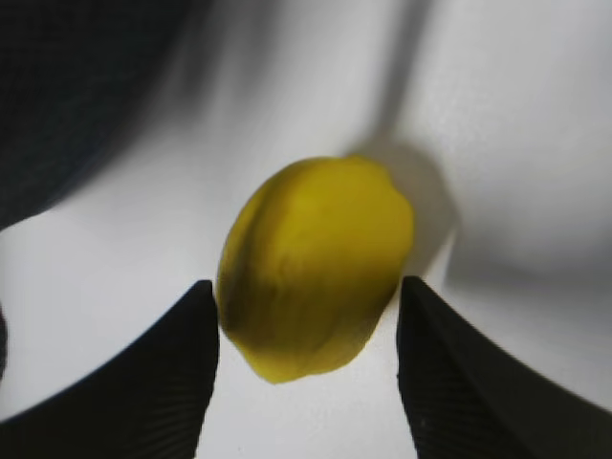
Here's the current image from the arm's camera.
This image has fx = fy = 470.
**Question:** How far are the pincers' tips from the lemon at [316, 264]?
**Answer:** 0.8 inches

